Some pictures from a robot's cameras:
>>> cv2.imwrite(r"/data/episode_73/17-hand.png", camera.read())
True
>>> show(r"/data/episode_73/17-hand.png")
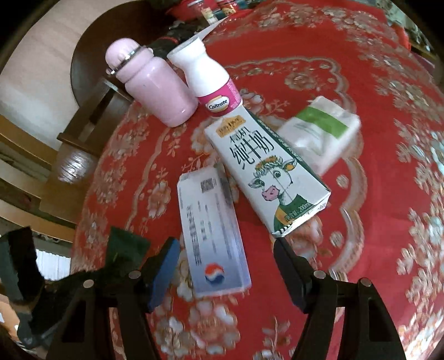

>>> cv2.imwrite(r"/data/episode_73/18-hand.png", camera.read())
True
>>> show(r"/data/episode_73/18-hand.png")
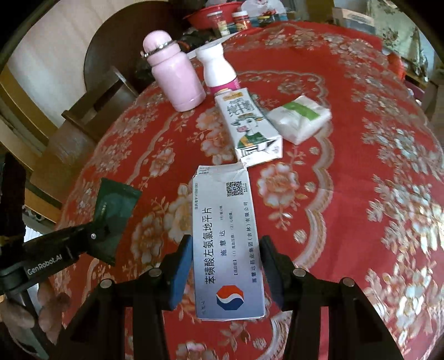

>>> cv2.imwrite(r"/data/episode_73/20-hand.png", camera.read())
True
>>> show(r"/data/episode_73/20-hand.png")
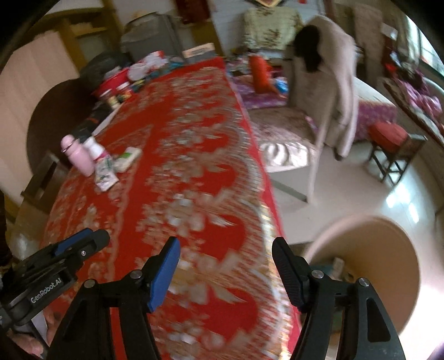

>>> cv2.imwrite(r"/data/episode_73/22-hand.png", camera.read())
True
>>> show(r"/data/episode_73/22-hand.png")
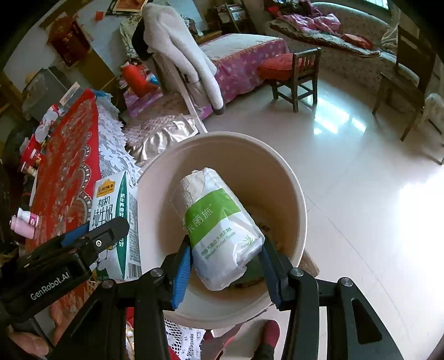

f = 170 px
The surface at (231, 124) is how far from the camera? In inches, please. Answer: Depth: 47.8 inches.
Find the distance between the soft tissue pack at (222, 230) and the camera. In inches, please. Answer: About 4.0 inches.
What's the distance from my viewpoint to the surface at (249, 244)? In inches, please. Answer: Around 3.9 inches.
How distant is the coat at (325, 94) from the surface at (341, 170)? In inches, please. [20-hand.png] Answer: Around 31.2 inches.
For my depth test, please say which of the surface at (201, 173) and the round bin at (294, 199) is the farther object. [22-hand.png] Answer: I think the round bin at (294, 199).
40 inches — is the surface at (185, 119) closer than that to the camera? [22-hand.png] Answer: yes
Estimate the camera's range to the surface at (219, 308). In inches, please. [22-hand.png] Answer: Its depth is about 7.8 inches.
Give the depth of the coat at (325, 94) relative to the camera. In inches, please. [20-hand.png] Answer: 18.4 inches from the camera.
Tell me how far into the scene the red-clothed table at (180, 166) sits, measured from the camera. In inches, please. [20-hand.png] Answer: 13.0 inches or so.
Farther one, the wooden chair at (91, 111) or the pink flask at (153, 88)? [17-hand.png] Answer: The wooden chair, by depth.
